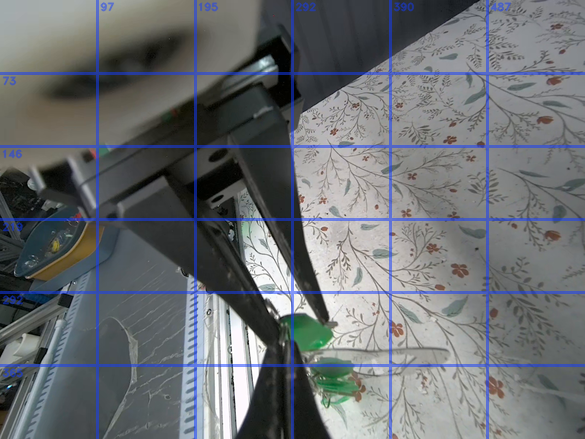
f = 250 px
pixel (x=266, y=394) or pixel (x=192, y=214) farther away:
pixel (x=192, y=214)
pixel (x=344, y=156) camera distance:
46.0 centimetres
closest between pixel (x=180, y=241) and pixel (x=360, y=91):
pixel (x=180, y=241)
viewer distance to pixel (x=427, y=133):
40.5 centimetres
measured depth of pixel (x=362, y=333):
29.7 centimetres
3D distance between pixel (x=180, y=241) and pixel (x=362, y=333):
27.2 centimetres
